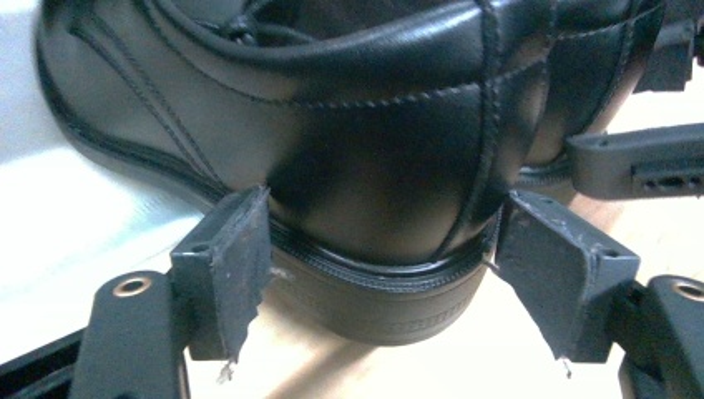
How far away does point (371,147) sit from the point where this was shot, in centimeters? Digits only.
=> 7.6
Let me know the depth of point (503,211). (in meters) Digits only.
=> 0.095
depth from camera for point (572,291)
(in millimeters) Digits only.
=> 73
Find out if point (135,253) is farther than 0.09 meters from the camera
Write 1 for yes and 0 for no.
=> 1
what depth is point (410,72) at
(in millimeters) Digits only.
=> 66
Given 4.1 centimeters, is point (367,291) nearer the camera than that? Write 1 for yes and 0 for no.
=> 0
